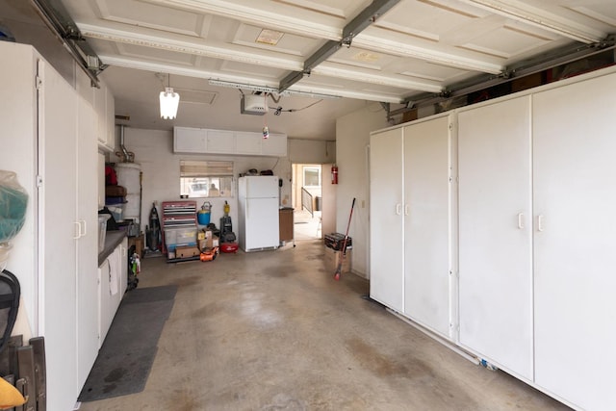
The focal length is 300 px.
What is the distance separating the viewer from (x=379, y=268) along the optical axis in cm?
365

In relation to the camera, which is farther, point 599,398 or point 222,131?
point 222,131

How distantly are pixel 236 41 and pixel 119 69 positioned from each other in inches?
75.2

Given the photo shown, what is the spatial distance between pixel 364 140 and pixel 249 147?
3093mm

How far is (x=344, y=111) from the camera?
16.4 feet

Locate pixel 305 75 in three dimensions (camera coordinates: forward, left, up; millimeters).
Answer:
(2582, 21, 1126)

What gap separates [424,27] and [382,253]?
240 cm

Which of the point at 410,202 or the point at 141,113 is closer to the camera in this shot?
the point at 410,202

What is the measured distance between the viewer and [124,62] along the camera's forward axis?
245cm

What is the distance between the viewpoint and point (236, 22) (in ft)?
6.24

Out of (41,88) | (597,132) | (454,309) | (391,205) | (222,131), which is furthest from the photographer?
(222,131)

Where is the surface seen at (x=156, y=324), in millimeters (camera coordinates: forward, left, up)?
(3266, 1661, -1308)

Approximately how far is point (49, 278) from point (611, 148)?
314 centimetres

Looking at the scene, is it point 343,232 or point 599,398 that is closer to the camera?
point 599,398

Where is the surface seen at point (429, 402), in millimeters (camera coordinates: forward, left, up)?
(2092, -855, -1385)

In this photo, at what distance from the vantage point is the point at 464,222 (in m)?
2.60

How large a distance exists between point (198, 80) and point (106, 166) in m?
2.94

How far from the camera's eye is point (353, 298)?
3988 mm

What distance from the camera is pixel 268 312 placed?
3.59 metres

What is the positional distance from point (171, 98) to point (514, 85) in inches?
120

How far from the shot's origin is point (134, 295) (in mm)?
4117

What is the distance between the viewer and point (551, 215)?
2004 mm

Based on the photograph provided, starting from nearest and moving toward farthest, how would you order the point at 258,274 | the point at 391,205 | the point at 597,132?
the point at 597,132
the point at 391,205
the point at 258,274
